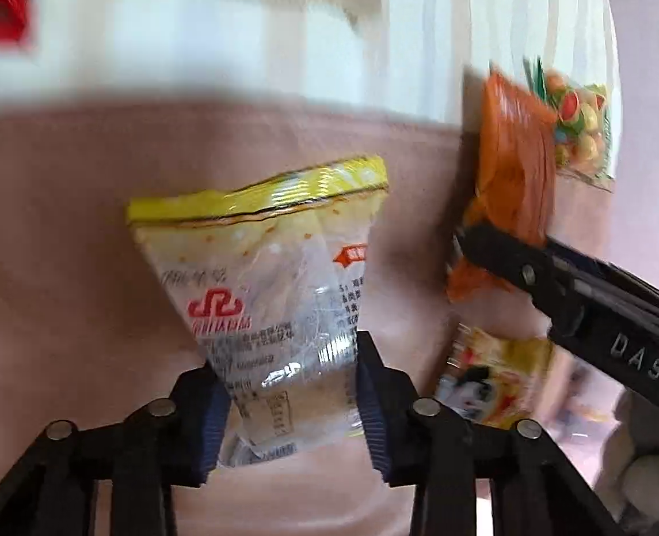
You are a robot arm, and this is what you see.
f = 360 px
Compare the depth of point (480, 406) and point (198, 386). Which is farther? Point (480, 406).
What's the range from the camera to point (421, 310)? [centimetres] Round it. 16 cm.
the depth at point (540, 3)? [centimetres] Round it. 13 cm.
